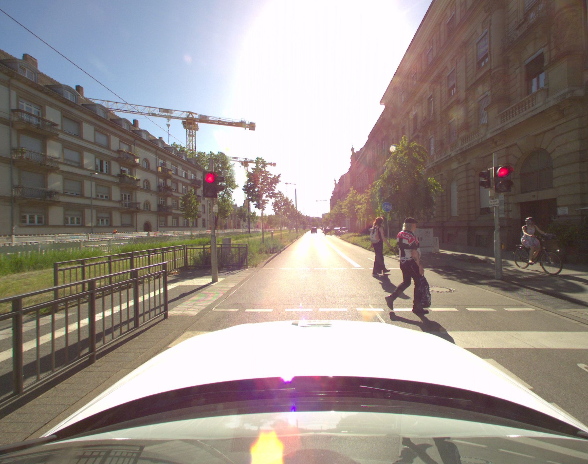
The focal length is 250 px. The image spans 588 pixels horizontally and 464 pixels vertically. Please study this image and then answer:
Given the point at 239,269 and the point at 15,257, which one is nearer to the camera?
the point at 239,269

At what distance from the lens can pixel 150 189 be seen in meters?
39.4

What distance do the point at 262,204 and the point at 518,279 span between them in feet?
44.9

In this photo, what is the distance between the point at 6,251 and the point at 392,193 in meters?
20.3

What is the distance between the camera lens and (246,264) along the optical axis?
9.93m

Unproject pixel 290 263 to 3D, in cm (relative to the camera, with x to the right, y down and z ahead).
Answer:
(-13, 139, 1091)

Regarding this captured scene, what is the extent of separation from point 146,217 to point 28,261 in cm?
2879

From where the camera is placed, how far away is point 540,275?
6704 millimetres

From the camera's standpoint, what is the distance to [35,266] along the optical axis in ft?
38.2

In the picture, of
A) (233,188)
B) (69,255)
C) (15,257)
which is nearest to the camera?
(15,257)

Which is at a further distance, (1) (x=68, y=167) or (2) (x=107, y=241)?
(1) (x=68, y=167)

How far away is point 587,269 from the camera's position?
7095 mm

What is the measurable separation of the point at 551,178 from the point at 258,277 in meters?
13.5

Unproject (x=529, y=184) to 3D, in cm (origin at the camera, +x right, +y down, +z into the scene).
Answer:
(1176, -231, 1149)

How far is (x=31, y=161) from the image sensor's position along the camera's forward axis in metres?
23.3

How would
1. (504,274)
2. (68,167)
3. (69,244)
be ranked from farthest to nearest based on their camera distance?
(68,167)
(69,244)
(504,274)

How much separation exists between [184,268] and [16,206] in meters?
23.3

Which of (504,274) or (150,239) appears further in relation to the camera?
(150,239)

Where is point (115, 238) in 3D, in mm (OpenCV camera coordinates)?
(-14509, 524, 21057)

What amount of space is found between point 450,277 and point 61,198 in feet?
112

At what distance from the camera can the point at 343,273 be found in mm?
8248

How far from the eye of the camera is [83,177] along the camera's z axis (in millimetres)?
28303

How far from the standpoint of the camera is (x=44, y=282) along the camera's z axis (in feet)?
26.4
